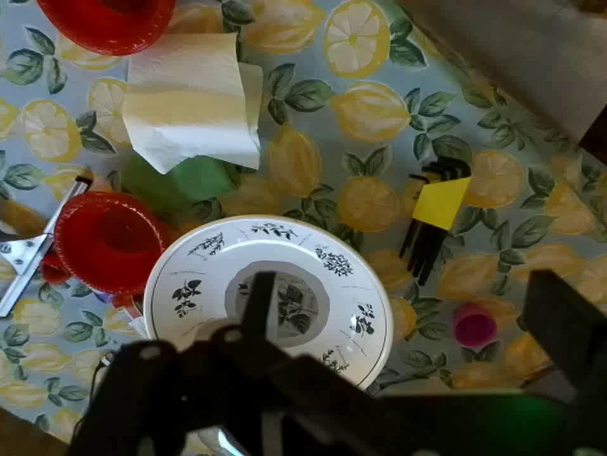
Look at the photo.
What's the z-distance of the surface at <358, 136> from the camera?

approximately 555mm

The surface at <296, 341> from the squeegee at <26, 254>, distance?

approximately 394mm

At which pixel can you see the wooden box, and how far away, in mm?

not in frame

